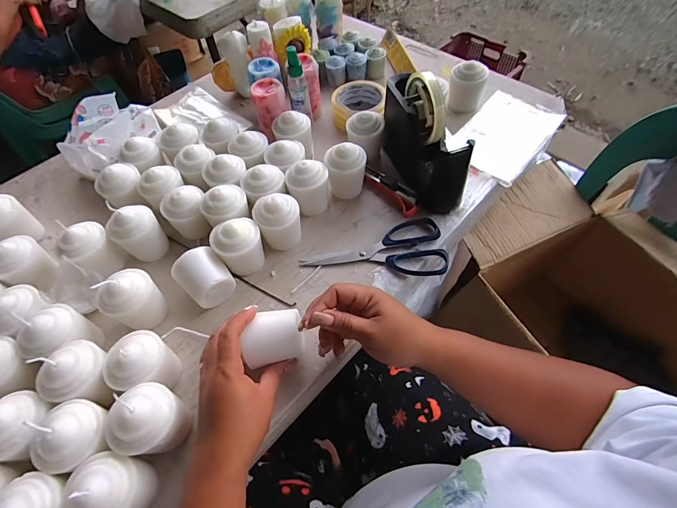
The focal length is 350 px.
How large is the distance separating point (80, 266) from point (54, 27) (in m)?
1.22

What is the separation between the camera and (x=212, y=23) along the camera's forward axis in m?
0.89

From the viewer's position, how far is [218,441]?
296 mm

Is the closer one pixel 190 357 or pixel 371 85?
pixel 190 357

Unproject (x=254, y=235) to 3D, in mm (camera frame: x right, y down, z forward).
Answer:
(-101, -23, 421)

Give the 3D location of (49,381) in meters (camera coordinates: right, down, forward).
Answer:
(-0.268, 0.118, 0.324)

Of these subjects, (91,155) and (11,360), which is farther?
(91,155)

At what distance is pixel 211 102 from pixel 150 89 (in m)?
0.88

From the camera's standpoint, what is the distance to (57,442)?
290 millimetres

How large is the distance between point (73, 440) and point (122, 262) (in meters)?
0.24

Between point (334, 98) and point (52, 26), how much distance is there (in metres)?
1.20

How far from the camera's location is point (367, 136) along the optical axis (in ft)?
1.69

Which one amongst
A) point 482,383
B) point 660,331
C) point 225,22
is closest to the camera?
point 482,383

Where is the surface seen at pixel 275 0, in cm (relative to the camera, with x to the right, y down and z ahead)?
(-11.3, -45.1, 62.3)

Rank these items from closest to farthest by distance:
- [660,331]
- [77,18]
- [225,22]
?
[660,331] → [225,22] → [77,18]

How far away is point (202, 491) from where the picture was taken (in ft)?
0.92

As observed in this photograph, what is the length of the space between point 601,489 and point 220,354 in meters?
0.29

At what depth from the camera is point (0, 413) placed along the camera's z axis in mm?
306

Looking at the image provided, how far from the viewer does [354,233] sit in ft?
1.57

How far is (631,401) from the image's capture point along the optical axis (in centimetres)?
29.3

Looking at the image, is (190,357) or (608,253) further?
(608,253)

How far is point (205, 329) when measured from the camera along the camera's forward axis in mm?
415

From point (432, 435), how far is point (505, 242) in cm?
32.5
